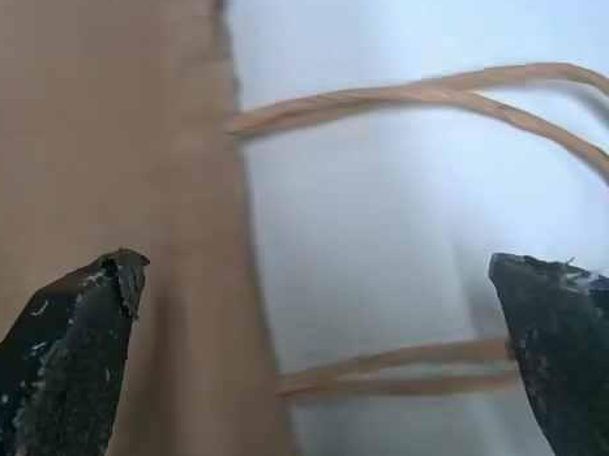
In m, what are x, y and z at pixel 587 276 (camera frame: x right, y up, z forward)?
(0.044, -0.008, 0.082)

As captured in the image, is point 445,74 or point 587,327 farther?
point 445,74

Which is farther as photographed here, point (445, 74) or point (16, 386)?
point (445, 74)

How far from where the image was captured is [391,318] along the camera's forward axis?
0.419 feet

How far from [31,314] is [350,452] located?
0.265ft

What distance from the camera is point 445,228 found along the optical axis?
0.131 metres

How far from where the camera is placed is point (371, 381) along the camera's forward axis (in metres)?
0.124

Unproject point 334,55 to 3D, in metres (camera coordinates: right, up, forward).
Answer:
(0.009, 0.050, 0.148)

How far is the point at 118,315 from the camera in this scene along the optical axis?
88 mm

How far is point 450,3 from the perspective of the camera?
144 mm

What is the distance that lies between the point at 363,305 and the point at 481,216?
0.120ft

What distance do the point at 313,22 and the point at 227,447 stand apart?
0.118 metres

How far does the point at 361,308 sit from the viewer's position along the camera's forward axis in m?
0.130

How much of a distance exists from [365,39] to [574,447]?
113mm

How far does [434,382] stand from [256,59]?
0.335 ft

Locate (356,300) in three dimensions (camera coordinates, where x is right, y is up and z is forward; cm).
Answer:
(1.3, -1.8, 13.0)

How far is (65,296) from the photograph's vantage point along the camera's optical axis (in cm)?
7.3

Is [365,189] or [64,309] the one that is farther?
[365,189]

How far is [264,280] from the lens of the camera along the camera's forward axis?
135 mm

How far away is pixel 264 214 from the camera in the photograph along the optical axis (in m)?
0.140

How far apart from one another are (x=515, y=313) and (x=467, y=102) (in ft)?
0.206
